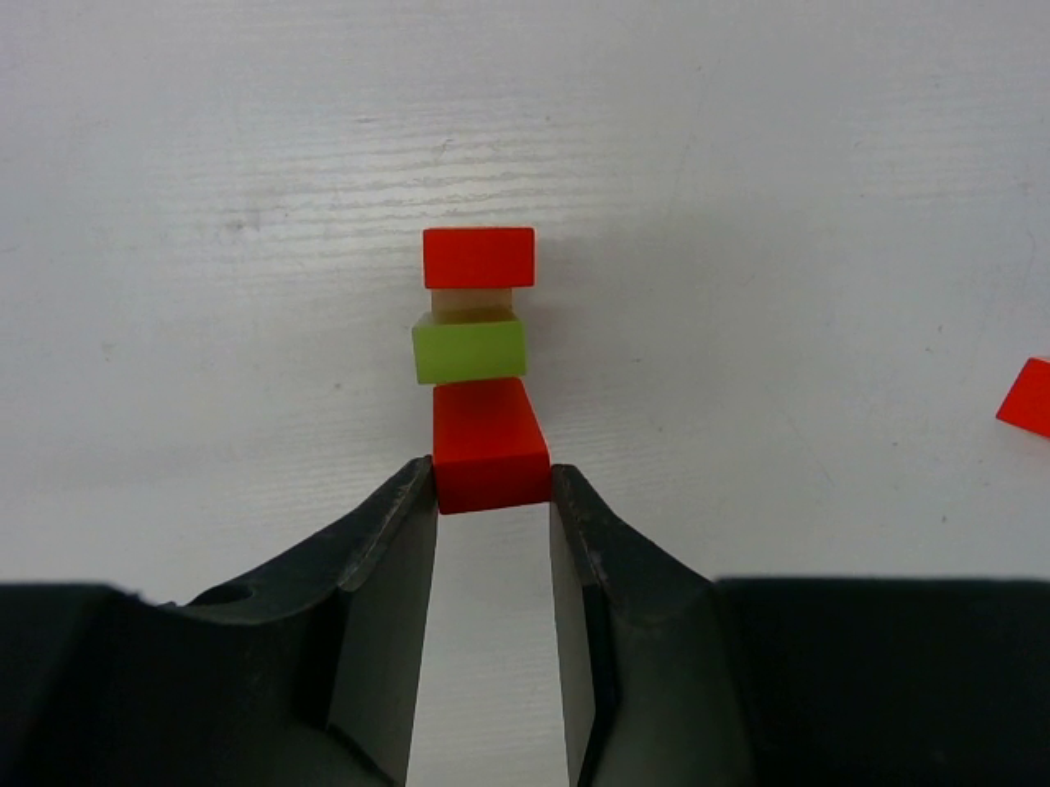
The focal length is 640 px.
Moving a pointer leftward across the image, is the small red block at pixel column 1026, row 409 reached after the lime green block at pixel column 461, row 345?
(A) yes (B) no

B

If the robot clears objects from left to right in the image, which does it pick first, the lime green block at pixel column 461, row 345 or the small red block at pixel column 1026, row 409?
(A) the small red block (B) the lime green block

B

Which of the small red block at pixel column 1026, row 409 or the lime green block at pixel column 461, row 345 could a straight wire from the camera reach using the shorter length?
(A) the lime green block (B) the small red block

A

